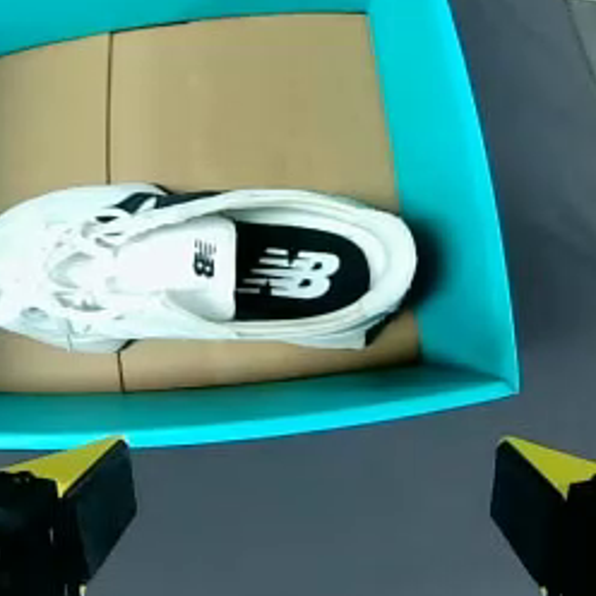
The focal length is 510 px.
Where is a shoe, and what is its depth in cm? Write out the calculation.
Pixel: (82, 270)
Opposite edges: (188, 193), (188, 337)
Size in pixels = 337 - 193 = 144 px
Actual size ≈ 7.5 cm
Depth = focal length * actual size / size in pixels = 510 * 7.5 / 144 = 26.6 cm
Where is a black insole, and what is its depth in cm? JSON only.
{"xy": [296, 272], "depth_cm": 30.2}
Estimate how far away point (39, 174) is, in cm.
34.1
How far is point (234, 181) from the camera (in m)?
0.35
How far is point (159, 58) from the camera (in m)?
0.36
